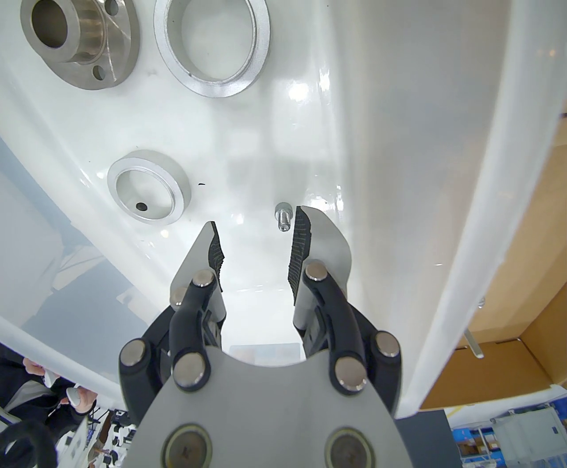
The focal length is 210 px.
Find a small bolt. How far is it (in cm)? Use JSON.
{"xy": [283, 217], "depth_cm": 14.0}
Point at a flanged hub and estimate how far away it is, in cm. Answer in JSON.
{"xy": [75, 37], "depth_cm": 7.7}
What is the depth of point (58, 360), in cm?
11.2
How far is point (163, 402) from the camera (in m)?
0.051
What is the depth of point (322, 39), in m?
0.091
